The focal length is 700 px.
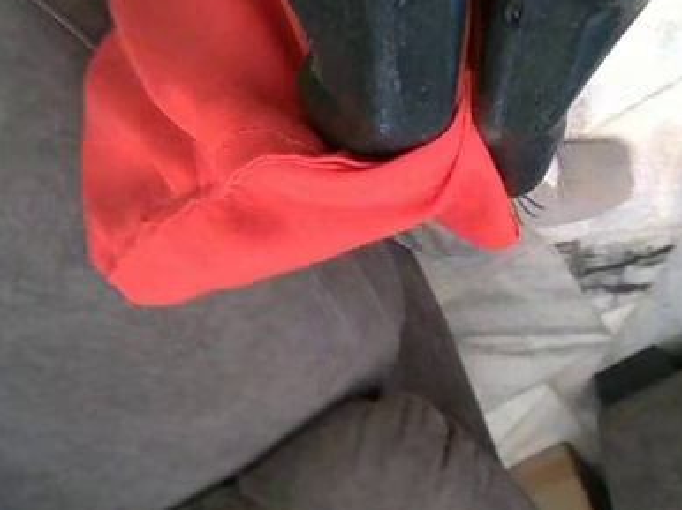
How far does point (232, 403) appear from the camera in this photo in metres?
0.476

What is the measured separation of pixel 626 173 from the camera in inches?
35.10

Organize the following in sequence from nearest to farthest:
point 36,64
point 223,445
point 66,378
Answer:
point 36,64 < point 66,378 < point 223,445

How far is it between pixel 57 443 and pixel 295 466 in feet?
0.490

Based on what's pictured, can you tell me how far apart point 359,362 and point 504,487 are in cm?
13.5

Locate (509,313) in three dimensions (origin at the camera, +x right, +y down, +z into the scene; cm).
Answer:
(27.0, 9.3, 110.0)

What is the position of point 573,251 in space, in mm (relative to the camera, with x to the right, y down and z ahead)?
(352, -5, 1031)

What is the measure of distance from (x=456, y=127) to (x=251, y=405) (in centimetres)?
43.0

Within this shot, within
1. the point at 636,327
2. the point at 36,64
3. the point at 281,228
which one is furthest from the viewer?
the point at 636,327

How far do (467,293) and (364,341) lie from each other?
571 mm

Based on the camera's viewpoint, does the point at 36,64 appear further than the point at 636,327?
No

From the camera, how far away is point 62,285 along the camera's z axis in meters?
0.392

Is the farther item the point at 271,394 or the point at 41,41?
the point at 271,394

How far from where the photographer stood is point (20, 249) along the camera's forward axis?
14.82 inches

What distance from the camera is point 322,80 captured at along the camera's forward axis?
69 millimetres

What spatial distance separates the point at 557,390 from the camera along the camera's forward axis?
49.01 inches

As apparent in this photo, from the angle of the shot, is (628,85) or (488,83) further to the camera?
(628,85)

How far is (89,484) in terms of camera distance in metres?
0.488

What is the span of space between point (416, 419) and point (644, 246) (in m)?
0.709

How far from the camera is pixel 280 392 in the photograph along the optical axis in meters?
0.486

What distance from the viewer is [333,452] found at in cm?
48.4

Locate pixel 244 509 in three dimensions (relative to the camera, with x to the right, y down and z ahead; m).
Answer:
(-0.064, 0.174, 0.500)

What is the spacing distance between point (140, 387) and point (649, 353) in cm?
100.2
